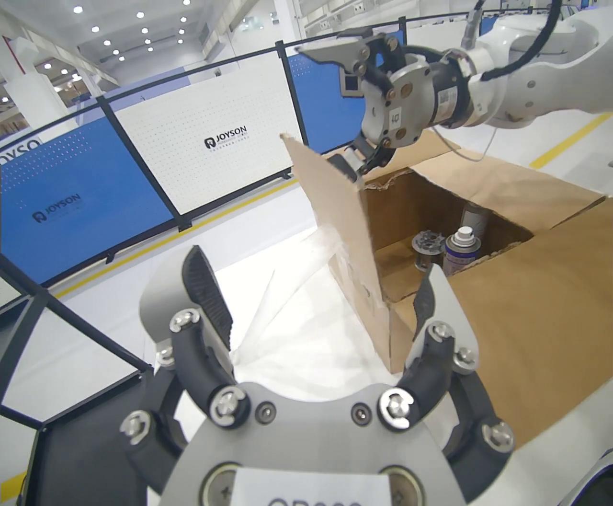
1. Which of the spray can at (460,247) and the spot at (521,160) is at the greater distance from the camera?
the spot at (521,160)
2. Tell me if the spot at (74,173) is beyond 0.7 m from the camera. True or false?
true
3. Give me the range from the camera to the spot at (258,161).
approximately 230.4 cm
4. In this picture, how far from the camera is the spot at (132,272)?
approximately 181.6 cm
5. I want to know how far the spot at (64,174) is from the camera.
approximately 159.6 cm
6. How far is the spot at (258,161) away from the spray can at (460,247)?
approximately 232.0 cm
